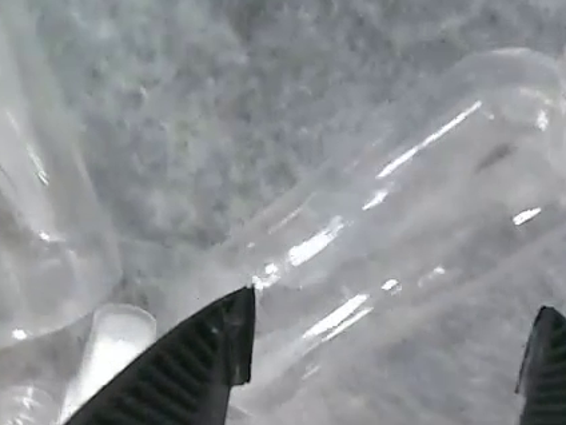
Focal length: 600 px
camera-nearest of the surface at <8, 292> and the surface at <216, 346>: The surface at <216, 346>.
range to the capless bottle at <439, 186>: 14.9 centimeters.
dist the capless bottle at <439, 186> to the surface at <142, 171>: 7.7 centimeters.
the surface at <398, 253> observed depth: 15.8 centimeters.
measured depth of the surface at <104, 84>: 15.2 centimeters.
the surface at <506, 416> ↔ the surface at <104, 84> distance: 14.3 centimeters.
